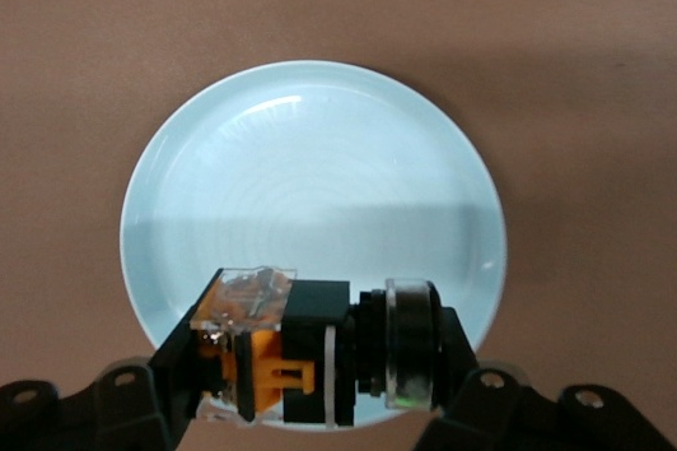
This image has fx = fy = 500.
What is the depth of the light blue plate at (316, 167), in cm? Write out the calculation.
Actual span ≈ 17.4 cm
Edges: (125, 203), (499, 203)
Apparent span = 499 − 125 = 374 px
Depth = focal length × actual span / apparent span = 500 × 17.4 / 374 = 23.3 cm
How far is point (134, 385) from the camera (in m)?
0.109
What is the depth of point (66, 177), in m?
0.248
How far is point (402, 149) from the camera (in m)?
0.233
